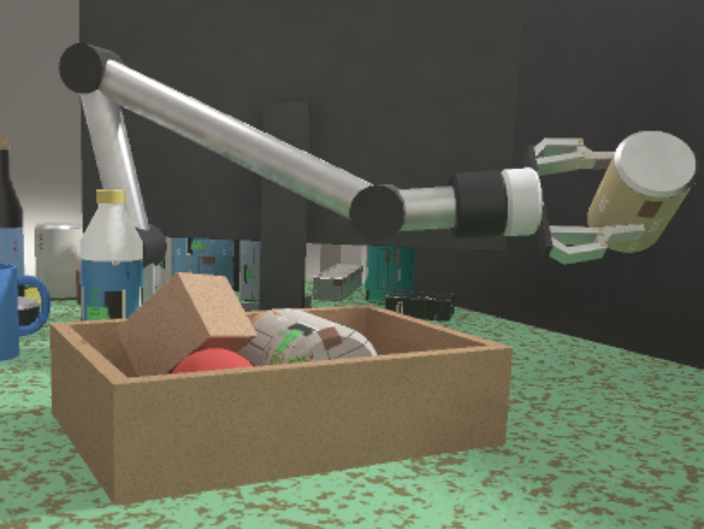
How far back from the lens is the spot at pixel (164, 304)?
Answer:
approx. 23.5 inches
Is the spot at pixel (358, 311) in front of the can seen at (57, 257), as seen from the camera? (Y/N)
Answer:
Y
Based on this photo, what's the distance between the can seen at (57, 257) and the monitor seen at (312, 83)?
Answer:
approx. 17.8 inches
